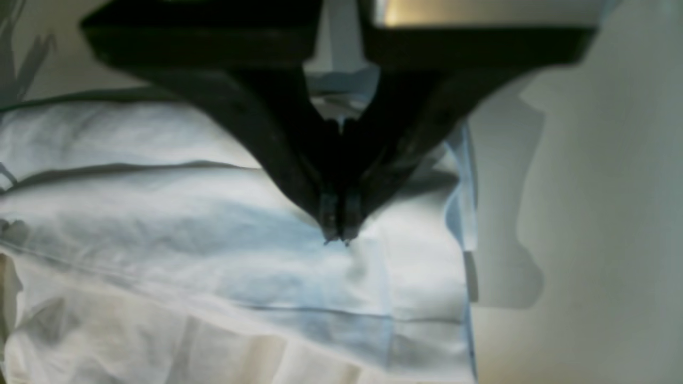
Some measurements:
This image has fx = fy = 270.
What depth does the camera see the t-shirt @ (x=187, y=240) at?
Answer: Around 5.9 in.
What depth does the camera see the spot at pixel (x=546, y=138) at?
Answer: Around 4.4 in.
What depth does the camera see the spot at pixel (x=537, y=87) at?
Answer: Around 4.2 in.
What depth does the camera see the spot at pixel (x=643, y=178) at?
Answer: Around 4.1 in.
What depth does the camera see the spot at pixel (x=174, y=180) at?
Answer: Around 5.7 in.
